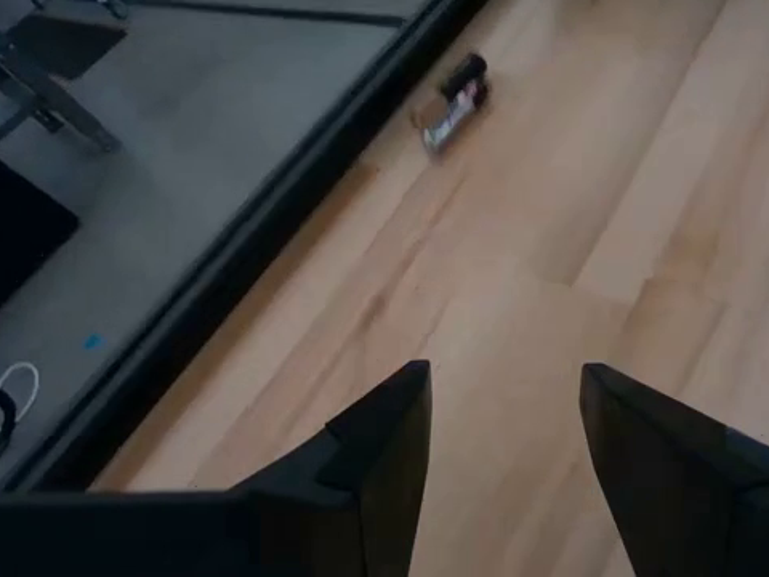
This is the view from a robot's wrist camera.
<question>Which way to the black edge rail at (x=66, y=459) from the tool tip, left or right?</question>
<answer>left</answer>
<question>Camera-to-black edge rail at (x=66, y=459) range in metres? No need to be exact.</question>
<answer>0.20</answer>
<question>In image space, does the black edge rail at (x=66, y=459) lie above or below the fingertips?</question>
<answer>below</answer>
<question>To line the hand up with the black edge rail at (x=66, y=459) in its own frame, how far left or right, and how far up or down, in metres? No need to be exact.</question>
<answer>left by 0.16, down by 0.07</answer>
